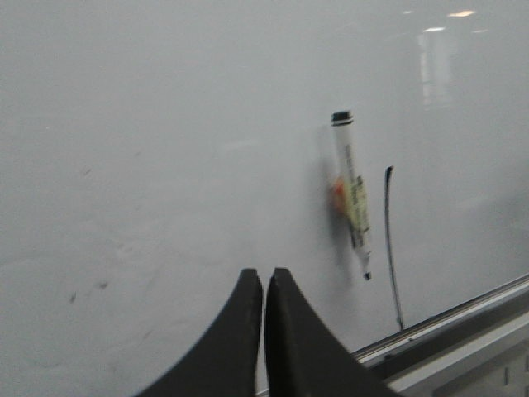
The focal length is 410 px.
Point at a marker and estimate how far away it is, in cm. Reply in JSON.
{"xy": [355, 196], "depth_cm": 31.1}
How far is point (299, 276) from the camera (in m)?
0.323
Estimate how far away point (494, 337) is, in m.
0.446
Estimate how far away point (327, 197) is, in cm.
32.7
